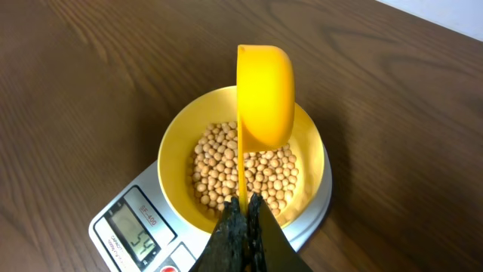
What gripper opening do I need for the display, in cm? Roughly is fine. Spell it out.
Two centimetres.

